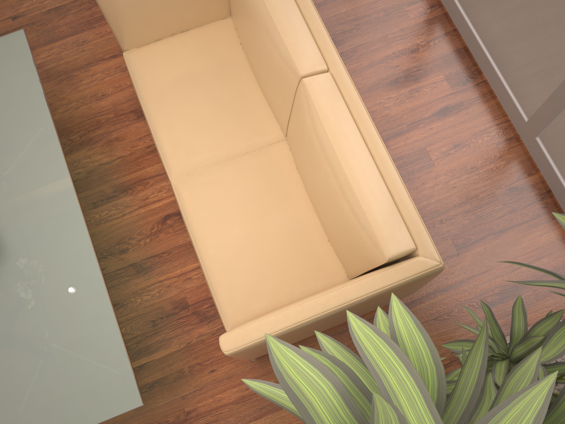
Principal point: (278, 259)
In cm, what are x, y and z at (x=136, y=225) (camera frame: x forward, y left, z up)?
(267, 78, 19)

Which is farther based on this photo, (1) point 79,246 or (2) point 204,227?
(2) point 204,227

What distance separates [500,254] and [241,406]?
1.56 meters

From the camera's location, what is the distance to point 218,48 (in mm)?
2447

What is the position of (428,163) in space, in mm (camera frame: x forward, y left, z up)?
(2696, -831, 532)

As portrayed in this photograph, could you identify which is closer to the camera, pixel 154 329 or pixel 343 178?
pixel 343 178

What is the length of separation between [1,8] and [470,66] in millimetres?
2885

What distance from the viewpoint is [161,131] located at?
2333 millimetres

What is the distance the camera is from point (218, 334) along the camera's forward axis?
8.25ft

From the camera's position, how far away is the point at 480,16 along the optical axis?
104 inches

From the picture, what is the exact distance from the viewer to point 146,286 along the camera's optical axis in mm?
2590

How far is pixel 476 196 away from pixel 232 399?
1.68m

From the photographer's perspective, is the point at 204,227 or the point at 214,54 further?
the point at 214,54

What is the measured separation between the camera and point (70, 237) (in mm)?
2076

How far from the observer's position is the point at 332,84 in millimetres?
1916

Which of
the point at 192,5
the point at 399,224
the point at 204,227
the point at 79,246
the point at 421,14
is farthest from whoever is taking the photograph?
the point at 421,14

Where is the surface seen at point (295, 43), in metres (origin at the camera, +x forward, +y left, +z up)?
(1.95, -0.07, 0.86)

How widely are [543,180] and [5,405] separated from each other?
2807 mm

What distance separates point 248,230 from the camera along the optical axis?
2.19m

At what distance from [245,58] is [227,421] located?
1.81m

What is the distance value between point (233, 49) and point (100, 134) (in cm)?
94

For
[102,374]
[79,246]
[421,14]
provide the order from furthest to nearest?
[421,14] → [79,246] → [102,374]

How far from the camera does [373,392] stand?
0.48 metres
